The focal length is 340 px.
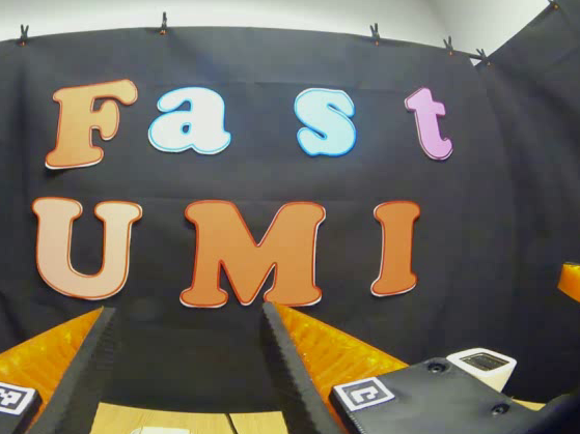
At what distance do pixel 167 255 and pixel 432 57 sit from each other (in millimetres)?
1013

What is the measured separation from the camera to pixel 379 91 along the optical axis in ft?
2.781

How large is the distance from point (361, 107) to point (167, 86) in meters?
0.510

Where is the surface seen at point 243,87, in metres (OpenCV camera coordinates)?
(-0.102, -0.358, 0.751)

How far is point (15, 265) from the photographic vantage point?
623 millimetres

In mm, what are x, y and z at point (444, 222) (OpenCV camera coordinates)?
(433, 37, 850)

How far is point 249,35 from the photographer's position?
30.35 inches

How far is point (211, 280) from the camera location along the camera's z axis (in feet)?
2.348

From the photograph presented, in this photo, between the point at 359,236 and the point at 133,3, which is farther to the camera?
the point at 133,3

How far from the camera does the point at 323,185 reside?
782mm

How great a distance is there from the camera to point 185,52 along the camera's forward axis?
28.63 inches

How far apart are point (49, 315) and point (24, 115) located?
2.041 feet

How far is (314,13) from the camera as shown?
143.4 centimetres

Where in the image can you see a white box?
(484,367)

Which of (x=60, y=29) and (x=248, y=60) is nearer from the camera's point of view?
(x=248, y=60)

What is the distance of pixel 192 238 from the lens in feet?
2.356

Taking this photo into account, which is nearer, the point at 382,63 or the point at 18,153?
the point at 18,153

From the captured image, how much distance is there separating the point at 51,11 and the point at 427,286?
6.341 feet
